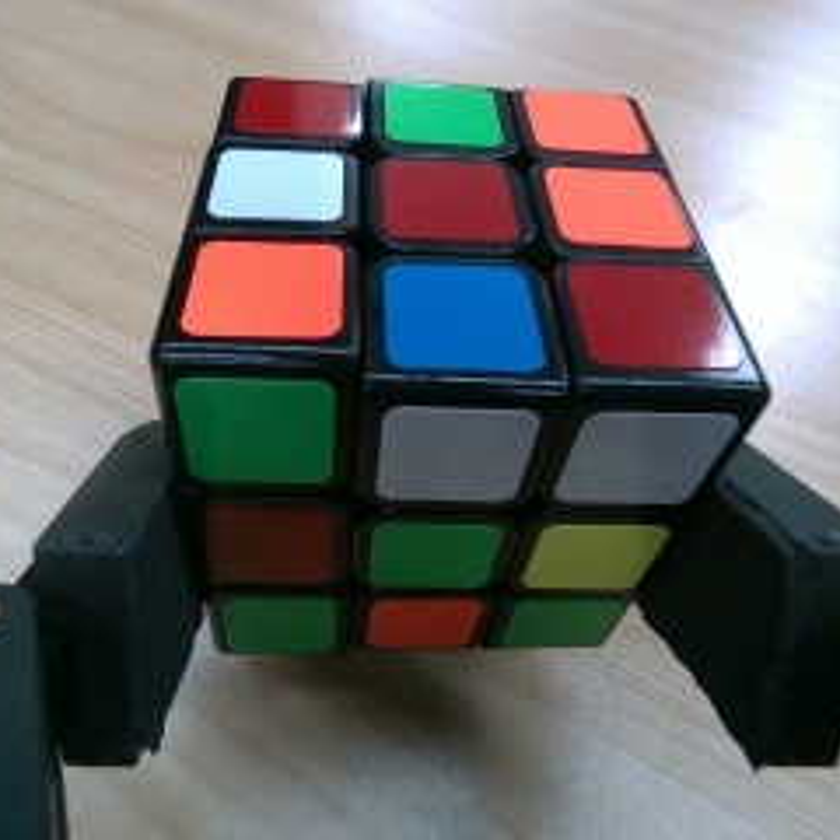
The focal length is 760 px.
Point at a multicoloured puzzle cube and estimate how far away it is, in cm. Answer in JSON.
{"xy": [460, 383], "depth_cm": 6.5}
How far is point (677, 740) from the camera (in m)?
0.119
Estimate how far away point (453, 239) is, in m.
0.076
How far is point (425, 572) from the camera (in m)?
0.085
